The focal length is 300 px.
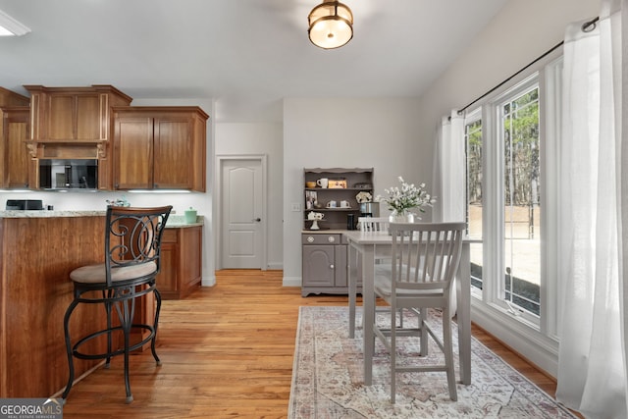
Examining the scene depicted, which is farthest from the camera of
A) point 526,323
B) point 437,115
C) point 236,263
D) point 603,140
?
point 236,263

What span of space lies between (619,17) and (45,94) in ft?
17.8

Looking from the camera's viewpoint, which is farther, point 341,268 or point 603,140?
point 341,268

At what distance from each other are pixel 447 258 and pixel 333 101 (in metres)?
3.28

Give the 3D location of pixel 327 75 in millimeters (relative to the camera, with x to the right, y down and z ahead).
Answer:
(159, -1611, 3645)

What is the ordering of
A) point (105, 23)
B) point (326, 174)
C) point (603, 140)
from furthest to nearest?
point (326, 174), point (105, 23), point (603, 140)

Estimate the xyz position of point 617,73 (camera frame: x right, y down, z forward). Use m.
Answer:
(1.36, -0.61, 1.37)

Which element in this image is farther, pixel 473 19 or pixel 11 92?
pixel 11 92

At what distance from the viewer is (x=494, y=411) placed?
5.30 ft

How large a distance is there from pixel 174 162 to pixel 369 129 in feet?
9.01

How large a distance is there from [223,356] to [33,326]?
114cm

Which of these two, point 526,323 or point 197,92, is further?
point 197,92

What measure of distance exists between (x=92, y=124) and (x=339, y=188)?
3.32 meters

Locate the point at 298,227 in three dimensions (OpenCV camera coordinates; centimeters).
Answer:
(-22, 26, 443)

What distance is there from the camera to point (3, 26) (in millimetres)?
2529

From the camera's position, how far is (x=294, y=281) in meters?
4.39

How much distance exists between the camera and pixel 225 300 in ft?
12.2

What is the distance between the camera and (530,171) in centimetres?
231

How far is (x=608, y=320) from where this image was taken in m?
1.42

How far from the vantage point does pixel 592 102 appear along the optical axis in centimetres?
160

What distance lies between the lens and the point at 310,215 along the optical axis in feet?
14.2

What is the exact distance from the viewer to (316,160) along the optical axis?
443cm

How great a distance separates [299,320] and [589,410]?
214cm
